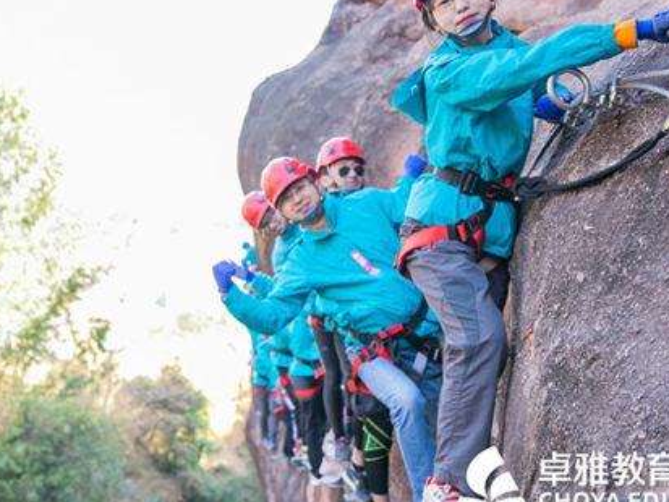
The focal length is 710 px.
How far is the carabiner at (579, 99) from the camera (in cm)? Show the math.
Endpoints: (546, 90), (592, 90)
Real size: about 17.9 cm
Size in pixels = 592 - 546 = 46 px
Depth = focal length * real size / size in pixels = 710 * 17.9 / 46 = 276.3 cm
